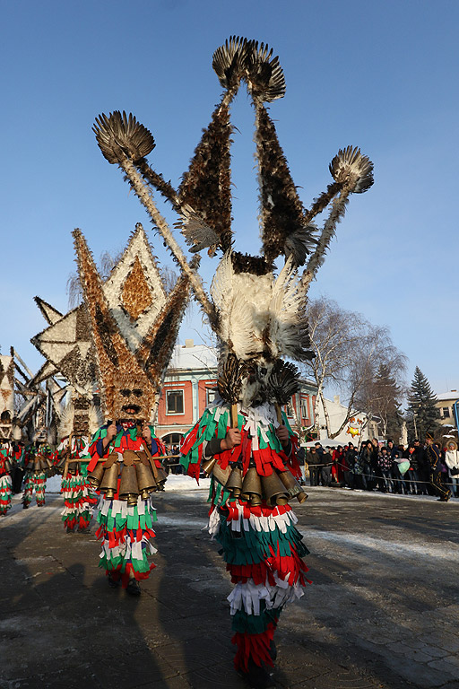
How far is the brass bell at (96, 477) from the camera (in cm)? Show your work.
Edges: (99, 461), (91, 487)
Physical size ~ 29.1 cm
Size in pixels = sqrt((99 - 91)**2 + (487 - 461)**2) = 27 px
Focal length ~ 480 px
Distance from the camera = focal length * physical size / size in pixels = 480 * 29.1 / 27 = 517.3 cm
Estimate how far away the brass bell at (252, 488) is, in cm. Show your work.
Edges: (252, 465), (252, 505)
Physical size ~ 25.2 cm
Size in pixels = 505 - 465 = 40 px
Distance from the camera = focal length * physical size / size in pixels = 480 * 25.2 / 40 = 302.4 cm
